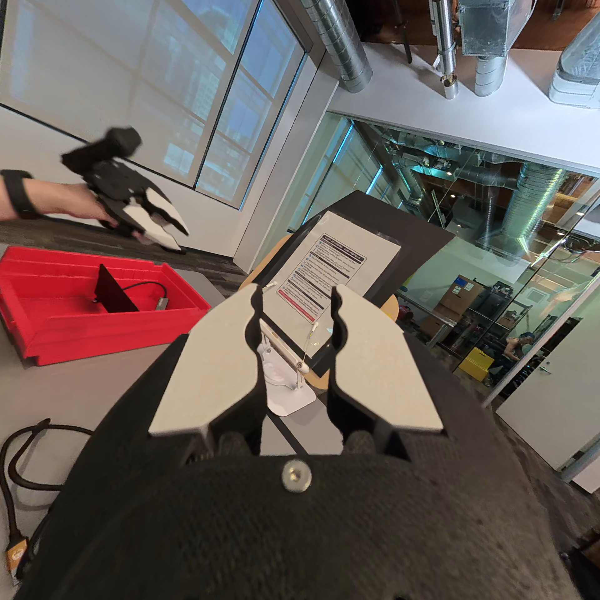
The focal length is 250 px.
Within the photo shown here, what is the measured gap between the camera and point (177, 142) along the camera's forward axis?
2.667 m

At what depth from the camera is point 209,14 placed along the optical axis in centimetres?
231.1

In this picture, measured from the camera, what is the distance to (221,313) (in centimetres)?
10.3

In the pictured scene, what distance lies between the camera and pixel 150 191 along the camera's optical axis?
1.391 ft

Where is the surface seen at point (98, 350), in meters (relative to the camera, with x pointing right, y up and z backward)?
(-0.352, -0.088, -0.440)

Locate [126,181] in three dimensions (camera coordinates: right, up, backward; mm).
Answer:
(-271, 186, -394)

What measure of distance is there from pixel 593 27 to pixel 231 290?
3.309 m

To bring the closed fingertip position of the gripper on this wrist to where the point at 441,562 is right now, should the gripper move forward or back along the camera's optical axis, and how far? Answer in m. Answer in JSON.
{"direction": "back", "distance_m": 0.105}

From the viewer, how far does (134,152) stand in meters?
0.341

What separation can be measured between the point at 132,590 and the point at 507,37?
2880 mm

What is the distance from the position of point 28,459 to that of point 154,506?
1.326 feet

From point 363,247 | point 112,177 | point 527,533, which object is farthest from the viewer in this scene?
point 363,247

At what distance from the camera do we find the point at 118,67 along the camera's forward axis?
2.106 m

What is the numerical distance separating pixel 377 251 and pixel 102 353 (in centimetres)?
55.2

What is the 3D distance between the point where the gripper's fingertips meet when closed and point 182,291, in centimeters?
56.8

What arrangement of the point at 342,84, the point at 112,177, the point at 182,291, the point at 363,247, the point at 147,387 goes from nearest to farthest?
the point at 147,387, the point at 112,177, the point at 363,247, the point at 182,291, the point at 342,84

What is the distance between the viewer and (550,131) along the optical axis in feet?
6.613

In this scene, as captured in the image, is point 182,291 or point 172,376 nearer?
point 172,376

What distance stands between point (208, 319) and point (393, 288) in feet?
1.443

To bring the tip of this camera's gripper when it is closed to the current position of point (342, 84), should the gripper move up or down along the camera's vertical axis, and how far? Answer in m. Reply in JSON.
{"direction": "up", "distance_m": 2.661}

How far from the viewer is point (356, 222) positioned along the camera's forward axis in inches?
21.66

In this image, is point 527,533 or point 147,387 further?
point 147,387

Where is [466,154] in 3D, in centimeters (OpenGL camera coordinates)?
(210.3, 184.6, -318.7)

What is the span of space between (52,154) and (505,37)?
11.495 ft

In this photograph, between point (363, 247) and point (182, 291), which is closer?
point (363, 247)

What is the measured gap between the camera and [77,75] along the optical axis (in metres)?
1.975

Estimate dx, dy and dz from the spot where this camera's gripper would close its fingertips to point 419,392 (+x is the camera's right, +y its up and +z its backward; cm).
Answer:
(3.5, -3.3, 7.4)
